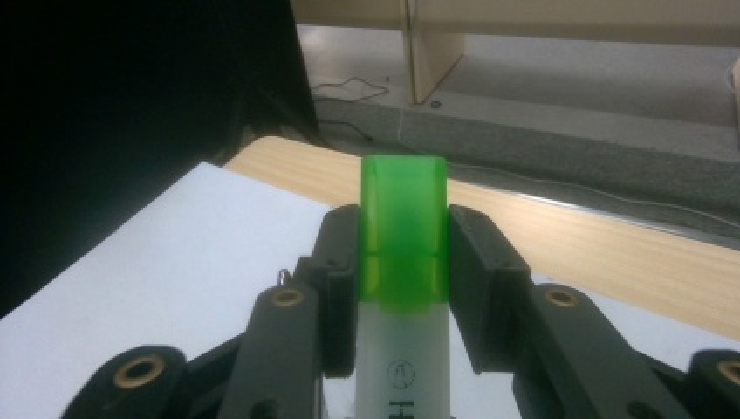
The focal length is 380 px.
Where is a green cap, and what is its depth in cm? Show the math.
Location: (404, 180)
Edges: (404, 157), (404, 309)
Apparent size = 309 - 157 = 152 px
True size ≈ 3.5 cm
Depth = focal length · true size / apparent size = 380 · 3.5 / 152 = 8.8 cm
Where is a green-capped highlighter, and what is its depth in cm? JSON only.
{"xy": [402, 322], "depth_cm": 8.5}
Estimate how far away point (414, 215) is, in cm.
8.7
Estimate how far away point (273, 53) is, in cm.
119.9
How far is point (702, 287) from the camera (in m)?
0.280
